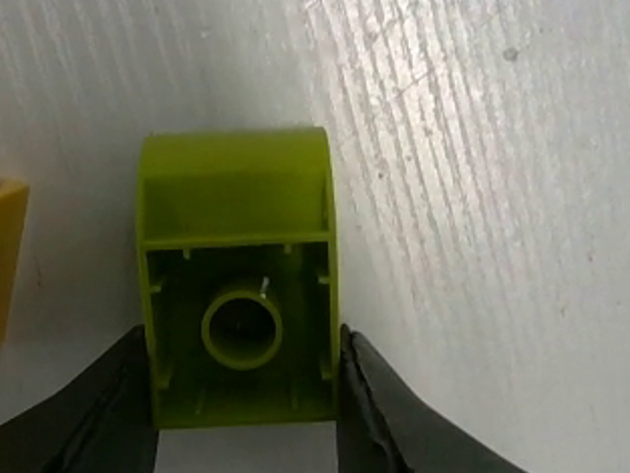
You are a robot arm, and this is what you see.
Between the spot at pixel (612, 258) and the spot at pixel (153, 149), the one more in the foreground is the spot at pixel (153, 149).
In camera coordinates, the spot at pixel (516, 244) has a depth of 6 inches.
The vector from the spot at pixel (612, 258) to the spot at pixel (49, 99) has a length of 4 inches.
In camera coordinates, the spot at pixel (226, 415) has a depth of 5 inches.
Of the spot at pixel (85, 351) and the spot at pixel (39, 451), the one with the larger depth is the spot at pixel (85, 351).
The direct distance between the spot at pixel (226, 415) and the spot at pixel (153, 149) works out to 2 inches.
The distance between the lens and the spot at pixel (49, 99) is 5 inches.
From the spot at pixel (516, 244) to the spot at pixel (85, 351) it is 3 inches.
